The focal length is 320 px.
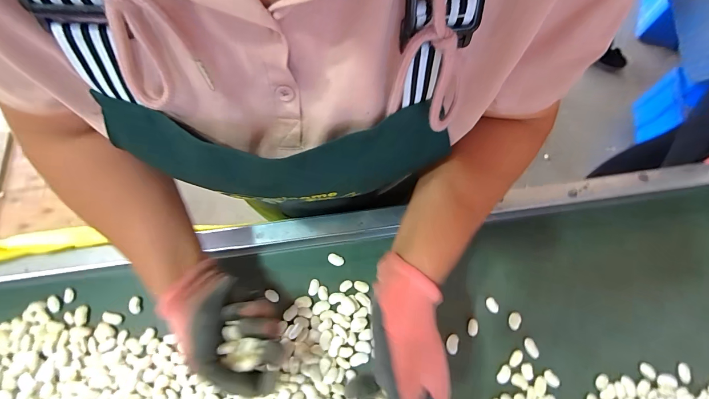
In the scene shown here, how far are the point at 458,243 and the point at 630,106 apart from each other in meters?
1.544

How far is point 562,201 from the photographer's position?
436mm

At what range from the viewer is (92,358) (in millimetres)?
387

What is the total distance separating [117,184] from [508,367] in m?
0.460

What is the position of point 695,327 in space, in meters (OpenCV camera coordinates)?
(0.425, 0.160, 0.403)

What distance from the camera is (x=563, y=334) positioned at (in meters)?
0.397

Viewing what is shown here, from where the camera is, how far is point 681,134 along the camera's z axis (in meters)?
0.630

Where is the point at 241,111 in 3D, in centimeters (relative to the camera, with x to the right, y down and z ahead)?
(-7.3, -5.7, 20.9)

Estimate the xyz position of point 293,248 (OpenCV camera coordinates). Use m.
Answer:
(-0.081, 0.065, 0.430)

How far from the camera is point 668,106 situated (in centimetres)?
120.4

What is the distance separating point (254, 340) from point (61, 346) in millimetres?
260

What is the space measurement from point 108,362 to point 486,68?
0.499 m

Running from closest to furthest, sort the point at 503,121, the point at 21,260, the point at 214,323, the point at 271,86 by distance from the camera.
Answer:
the point at 271,86, the point at 503,121, the point at 214,323, the point at 21,260

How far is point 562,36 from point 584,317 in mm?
357

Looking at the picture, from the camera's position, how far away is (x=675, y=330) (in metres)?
0.402

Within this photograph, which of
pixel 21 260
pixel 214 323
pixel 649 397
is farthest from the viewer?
pixel 21 260

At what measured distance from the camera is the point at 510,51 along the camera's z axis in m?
0.186

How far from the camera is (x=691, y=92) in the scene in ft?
3.764

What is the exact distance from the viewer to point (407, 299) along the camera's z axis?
0.244 meters

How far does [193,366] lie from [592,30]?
407 mm

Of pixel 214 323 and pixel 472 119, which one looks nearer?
pixel 472 119

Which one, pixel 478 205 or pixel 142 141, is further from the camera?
pixel 478 205
